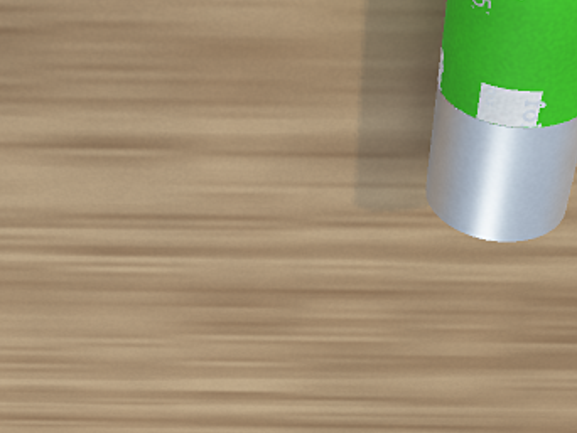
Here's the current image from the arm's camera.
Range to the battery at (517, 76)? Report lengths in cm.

About 15.5 centimetres.

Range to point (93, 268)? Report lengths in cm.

About 21.3 centimetres.

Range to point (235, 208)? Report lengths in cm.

About 20.4 centimetres.

